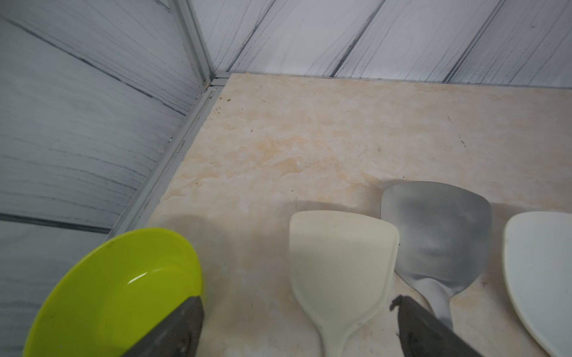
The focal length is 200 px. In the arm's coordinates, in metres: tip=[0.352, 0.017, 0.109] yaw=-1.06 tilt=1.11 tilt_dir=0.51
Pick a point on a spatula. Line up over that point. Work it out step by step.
Spatula: pixel (342, 244)
Spot straight below the gripper: (293, 323)
Offset right in the picture ≈ 0.042 m
Offset up in the picture ≈ 0.050 m
Picture right, in the arm's axes = (cos(yaw), sin(yaw)) = (cos(-1.06), sin(-1.06)) = (0.489, -0.872)
Picture up, in the arm's axes = (-sin(yaw), cos(yaw)) = (0.872, 0.489)
Move = offset right × picture right + offset up × picture up = 0.042 × (0.489, -0.872) + 0.050 × (0.872, 0.489) = (0.064, -0.012) m
Target = tip + move = (0.352, 0.017) + (0.064, -0.012) = (0.416, 0.005) m
Length of the move = √(0.064² + (-0.012)²) = 0.065 m
Lined up before moving (within 0.02 m)? 0.065 ≥ 0.02, so no
